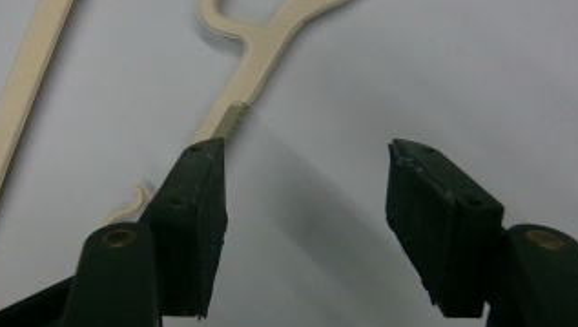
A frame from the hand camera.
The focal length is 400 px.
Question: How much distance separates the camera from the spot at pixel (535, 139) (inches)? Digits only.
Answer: 5.7

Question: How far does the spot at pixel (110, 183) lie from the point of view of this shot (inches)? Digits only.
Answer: 5.5

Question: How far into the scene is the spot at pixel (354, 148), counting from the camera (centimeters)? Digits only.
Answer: 14.4

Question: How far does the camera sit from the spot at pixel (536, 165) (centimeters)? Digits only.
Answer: 14.4

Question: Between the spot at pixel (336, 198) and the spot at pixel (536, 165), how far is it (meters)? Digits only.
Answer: 0.073

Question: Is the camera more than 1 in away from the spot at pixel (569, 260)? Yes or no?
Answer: yes

